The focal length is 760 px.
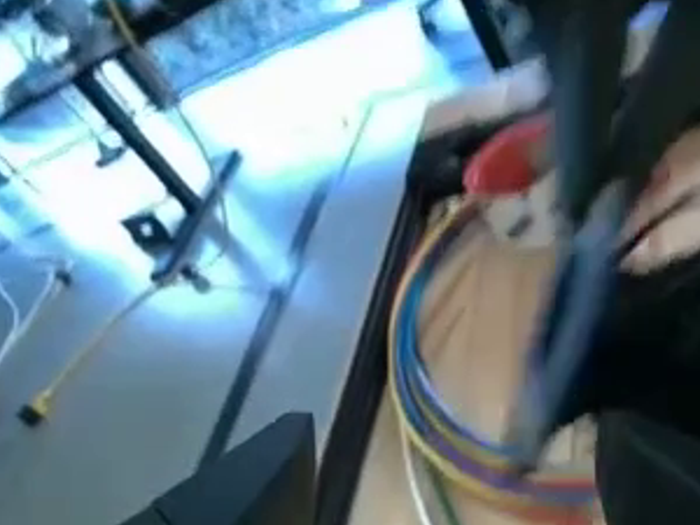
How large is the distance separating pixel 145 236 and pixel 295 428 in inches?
124.68

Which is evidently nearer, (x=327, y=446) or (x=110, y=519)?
(x=327, y=446)

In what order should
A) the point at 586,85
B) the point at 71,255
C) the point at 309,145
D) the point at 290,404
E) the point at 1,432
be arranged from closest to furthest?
the point at 586,85, the point at 290,404, the point at 1,432, the point at 309,145, the point at 71,255

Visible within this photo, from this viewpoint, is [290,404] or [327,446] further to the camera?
[290,404]

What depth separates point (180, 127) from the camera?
3.705 metres

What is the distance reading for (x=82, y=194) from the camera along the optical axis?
4.008m

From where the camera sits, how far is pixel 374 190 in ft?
8.313

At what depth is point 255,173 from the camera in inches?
123.64

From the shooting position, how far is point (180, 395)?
2229 mm

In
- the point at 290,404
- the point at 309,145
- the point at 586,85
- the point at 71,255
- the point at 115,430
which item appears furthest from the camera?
the point at 71,255

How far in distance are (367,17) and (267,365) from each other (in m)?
2.167

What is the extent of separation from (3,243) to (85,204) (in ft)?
1.943

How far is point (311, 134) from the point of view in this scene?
3139mm

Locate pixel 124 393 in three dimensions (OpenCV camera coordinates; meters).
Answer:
(-0.721, 0.421, 2.415)

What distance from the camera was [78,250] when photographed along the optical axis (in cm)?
360.6

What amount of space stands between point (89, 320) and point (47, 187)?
165.0 cm

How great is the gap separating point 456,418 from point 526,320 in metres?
0.089

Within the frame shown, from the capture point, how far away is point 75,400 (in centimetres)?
254.5

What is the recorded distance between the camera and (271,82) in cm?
379.6

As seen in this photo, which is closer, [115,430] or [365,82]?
[115,430]

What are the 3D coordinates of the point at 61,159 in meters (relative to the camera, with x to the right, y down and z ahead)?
(-1.633, -0.574, 4.390)

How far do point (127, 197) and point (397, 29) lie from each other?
4.843 ft

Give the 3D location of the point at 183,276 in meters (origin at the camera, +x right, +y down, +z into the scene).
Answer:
(-0.614, 0.056, 2.813)
